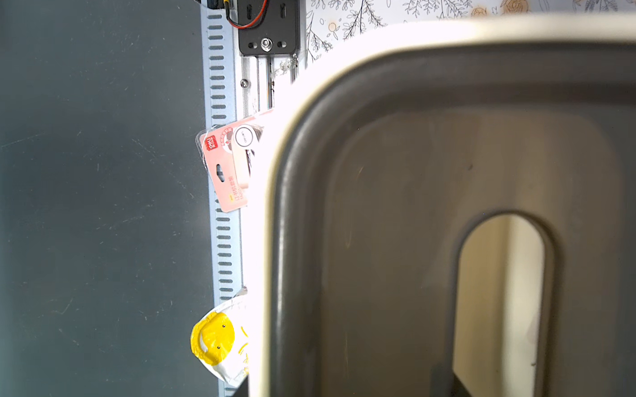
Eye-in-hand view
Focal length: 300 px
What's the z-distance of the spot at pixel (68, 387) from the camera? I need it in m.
0.456 meters
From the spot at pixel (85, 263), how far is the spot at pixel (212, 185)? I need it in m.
0.206 meters
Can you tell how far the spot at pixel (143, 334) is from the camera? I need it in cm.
43.2 centimeters
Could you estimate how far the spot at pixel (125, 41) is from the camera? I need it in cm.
41.0 centimeters
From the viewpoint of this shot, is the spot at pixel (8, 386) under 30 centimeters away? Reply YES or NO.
NO
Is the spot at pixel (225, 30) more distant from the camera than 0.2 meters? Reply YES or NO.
YES
